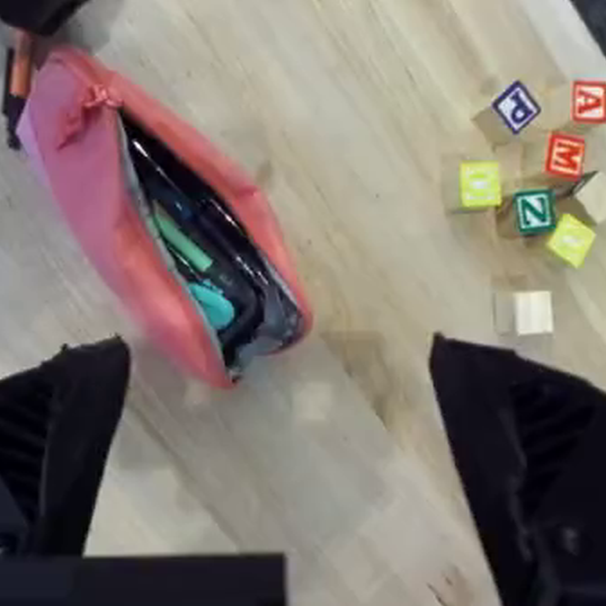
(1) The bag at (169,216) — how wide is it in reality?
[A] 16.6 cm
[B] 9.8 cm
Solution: [B]
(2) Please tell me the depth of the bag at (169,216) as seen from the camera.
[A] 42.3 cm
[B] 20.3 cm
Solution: [A]
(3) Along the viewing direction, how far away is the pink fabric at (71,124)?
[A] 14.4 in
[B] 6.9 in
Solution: [A]
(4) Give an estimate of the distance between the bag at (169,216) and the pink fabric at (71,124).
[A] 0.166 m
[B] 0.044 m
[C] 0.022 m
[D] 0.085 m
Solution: [D]
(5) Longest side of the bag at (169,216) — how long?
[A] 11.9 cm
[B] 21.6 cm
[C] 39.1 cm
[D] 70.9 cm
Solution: [B]
